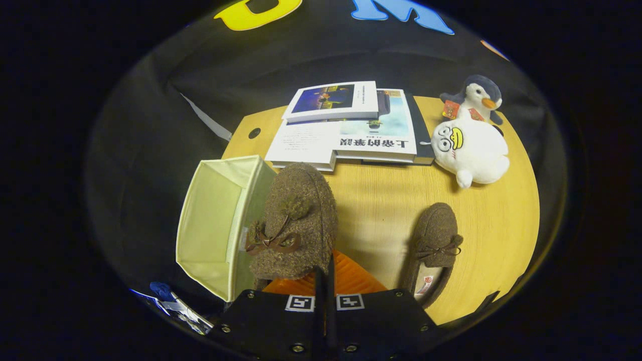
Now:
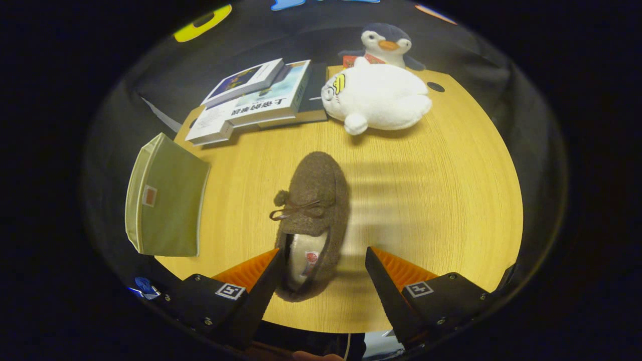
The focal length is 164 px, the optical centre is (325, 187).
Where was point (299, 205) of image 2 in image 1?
[439, 248]
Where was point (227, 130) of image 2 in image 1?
[333, 161]
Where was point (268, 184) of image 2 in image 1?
[383, 223]
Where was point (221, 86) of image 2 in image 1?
[304, 99]
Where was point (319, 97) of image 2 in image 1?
[429, 143]
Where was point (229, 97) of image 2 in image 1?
[324, 118]
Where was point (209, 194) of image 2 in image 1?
hidden
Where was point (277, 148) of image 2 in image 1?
[388, 187]
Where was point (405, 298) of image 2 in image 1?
on the gripper
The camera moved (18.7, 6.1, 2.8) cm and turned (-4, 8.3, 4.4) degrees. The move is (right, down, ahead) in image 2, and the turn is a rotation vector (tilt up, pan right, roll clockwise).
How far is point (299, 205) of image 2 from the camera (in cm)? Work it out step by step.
Same point in image 1: (439, 248)
Lens distortion: too large to triangulate
Depth by eye ≈ 19.2 cm
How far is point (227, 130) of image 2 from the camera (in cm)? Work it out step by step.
Same point in image 1: (333, 161)
Lens distortion: too large to triangulate
Depth by eye ≈ 31.0 cm
